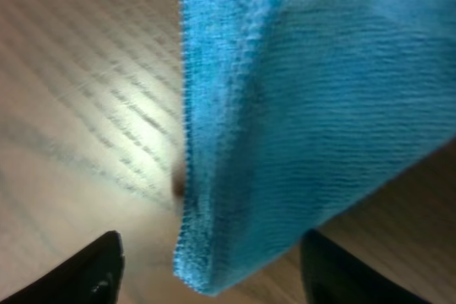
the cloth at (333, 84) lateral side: right
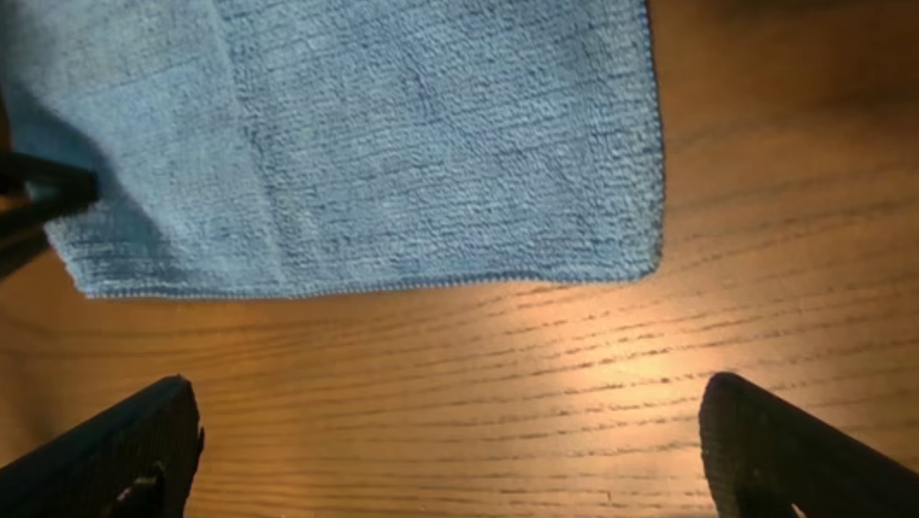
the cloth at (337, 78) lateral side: left
